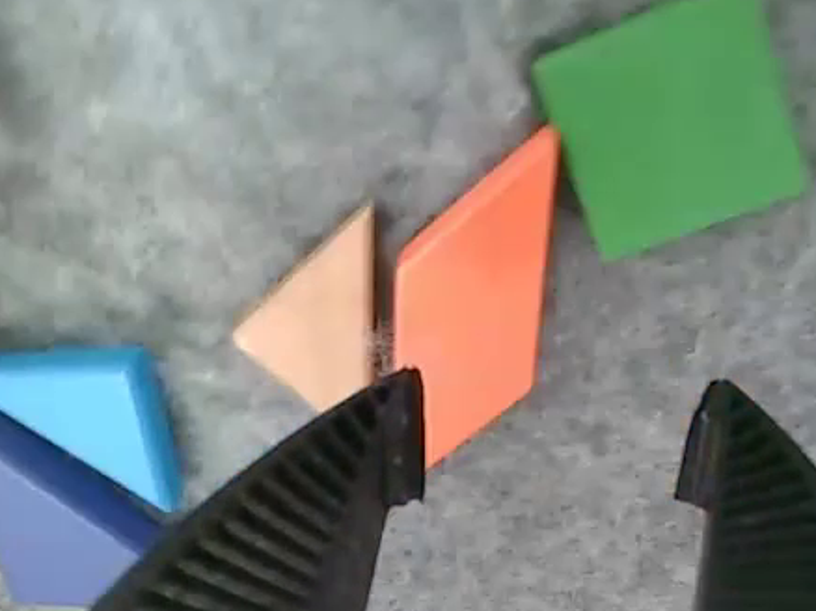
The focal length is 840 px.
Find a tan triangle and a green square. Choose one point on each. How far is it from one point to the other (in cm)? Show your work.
Tan triangle: pixel (325, 328), depth ≈ 15.3 cm
Green square: pixel (675, 116), depth ≈ 13.6 cm
Difference in the image plane ≈ 6.9 cm
Depth difference = 15.3 - 13.6 = 1.7 cm
Total distance = √(difference in the image plane² + depth difference²) = √(6.9² + 1.7²) = 7.1 cm
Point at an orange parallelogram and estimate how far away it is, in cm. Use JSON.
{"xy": [476, 295], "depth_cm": 14.8}
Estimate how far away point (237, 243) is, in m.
0.155
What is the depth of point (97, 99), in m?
0.147
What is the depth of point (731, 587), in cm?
8.6
